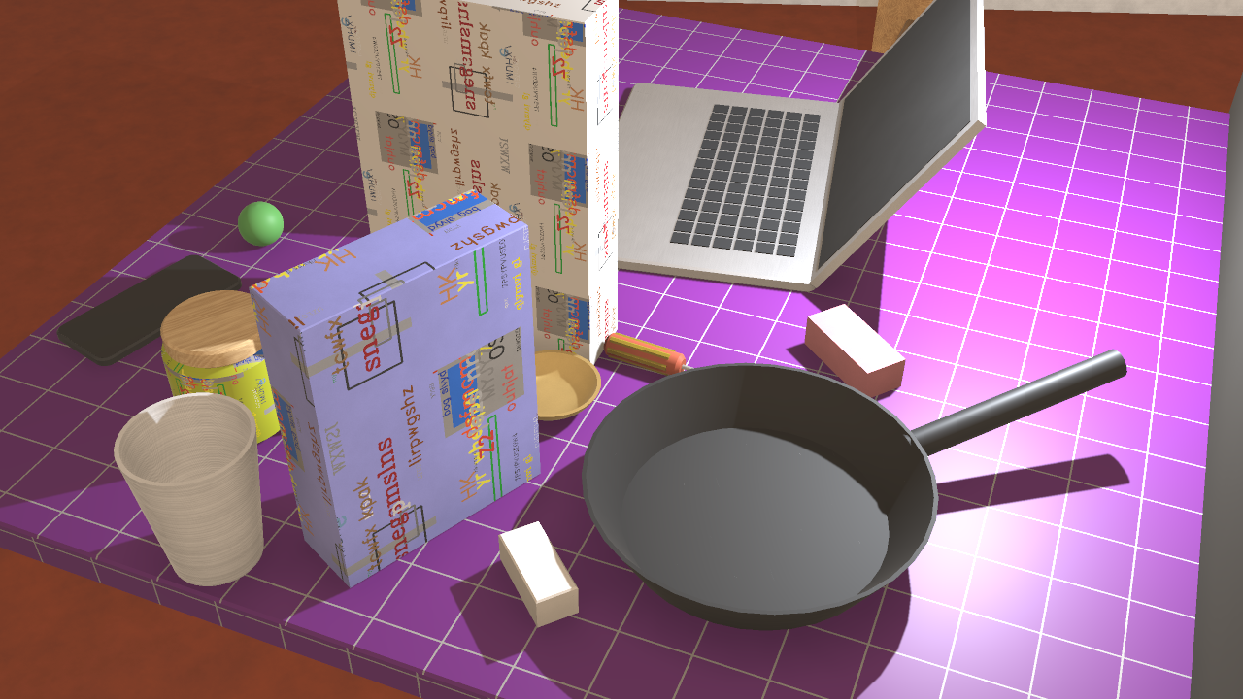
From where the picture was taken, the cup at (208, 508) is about 79 cm away.
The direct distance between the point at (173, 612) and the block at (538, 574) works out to 115 cm.
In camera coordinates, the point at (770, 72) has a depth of 143 cm.
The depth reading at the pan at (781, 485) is 92 cm.
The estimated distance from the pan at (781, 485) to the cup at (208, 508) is 39 cm.
